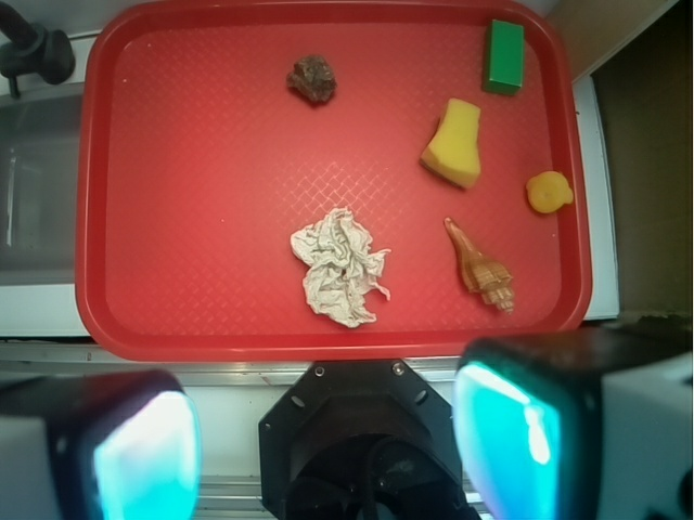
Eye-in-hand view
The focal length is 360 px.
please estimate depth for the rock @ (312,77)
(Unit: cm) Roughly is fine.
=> 29 centimetres
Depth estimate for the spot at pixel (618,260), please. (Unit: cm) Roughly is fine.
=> 31 centimetres
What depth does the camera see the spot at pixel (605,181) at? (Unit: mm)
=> 312 millimetres
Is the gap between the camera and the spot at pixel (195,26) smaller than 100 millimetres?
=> No
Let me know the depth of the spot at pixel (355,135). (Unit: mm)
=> 303 millimetres
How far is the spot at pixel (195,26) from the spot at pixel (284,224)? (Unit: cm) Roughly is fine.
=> 20 centimetres
